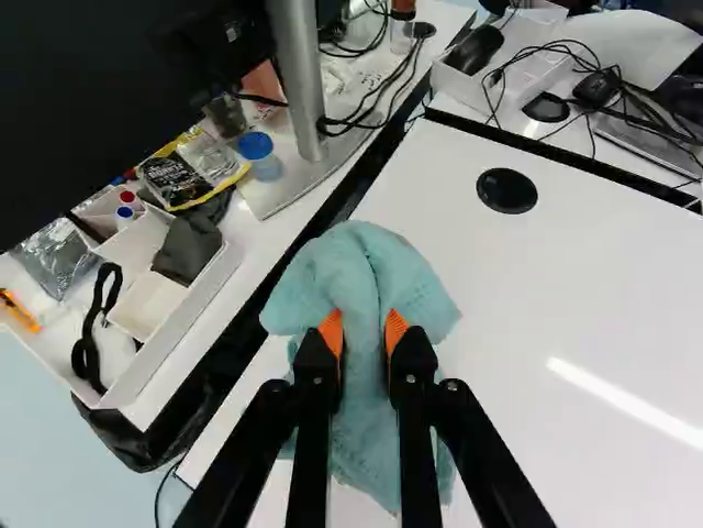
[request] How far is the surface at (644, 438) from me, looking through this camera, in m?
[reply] Depth: 0.252 m.
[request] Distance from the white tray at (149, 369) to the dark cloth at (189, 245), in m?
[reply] approx 0.155 m
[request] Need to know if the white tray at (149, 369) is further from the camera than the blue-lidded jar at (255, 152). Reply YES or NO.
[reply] NO
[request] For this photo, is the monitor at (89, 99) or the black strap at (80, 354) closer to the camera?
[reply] The monitor is nearer.
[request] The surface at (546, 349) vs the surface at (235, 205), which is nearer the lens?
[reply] The nearer one is the surface at (546, 349).
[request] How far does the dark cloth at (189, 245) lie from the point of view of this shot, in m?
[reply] About 0.334 m from the camera.
